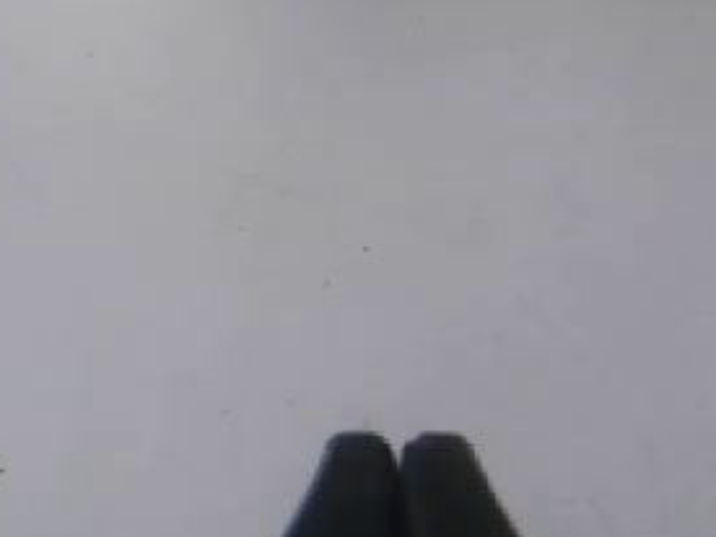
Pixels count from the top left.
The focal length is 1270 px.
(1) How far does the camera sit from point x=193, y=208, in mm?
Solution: It's 373 millimetres away.
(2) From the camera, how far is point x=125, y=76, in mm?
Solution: Roughly 418 millimetres from the viewpoint.
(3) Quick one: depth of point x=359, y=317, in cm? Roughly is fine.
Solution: 35 centimetres from the camera.
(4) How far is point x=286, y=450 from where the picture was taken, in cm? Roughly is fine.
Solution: Point x=286, y=450 sits about 31 centimetres away.
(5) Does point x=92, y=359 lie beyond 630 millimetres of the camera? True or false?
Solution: False.
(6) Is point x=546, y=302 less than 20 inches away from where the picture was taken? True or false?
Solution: True.
